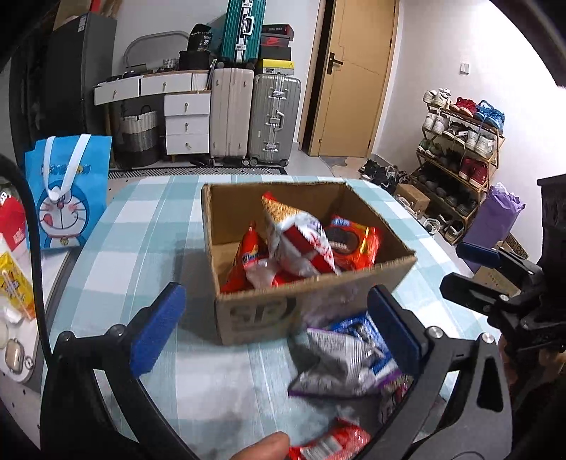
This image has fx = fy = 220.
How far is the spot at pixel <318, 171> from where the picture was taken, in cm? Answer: roughly 199.1 cm
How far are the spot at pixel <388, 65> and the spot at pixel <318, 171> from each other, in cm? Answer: roughly 185.8 cm
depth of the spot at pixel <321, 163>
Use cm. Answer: roughly 219.1 cm
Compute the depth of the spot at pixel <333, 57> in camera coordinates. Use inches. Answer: roughly 68.8 in
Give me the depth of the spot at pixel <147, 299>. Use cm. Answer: roughly 22.4 cm
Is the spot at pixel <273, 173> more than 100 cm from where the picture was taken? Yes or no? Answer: yes
